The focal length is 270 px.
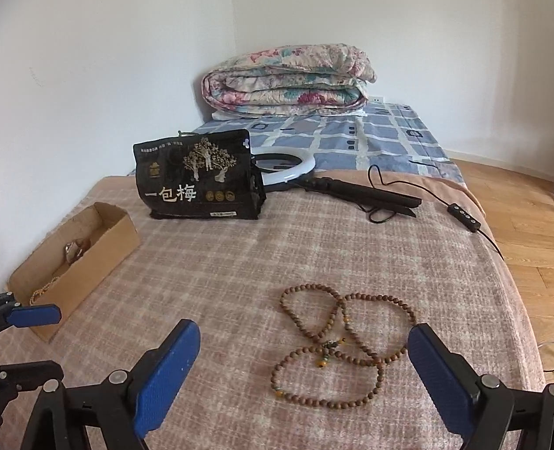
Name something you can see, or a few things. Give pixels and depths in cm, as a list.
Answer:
- checked blanket [219,274]: 34.9 cm

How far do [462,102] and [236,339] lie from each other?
1.674 metres

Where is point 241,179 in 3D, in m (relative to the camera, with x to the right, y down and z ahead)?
(-0.056, -0.070, 0.413)

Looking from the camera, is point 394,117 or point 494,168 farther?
point 494,168

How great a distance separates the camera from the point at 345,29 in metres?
1.172

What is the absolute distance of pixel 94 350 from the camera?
259 millimetres

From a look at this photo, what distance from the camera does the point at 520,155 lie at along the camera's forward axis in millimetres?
1183

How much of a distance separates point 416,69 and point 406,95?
17.6 centimetres

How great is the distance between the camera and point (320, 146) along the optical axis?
2.492 ft

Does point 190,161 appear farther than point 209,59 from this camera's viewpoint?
No

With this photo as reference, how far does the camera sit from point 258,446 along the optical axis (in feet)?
0.560

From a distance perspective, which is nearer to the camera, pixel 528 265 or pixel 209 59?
pixel 528 265

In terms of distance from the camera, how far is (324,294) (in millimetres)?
299

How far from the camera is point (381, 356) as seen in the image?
8.87 inches

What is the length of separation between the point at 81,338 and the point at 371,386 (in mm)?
363

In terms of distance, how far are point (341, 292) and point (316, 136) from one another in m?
0.668

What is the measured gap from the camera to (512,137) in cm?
115.0

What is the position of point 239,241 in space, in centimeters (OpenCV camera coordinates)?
(-5.6, 2.5, 40.3)
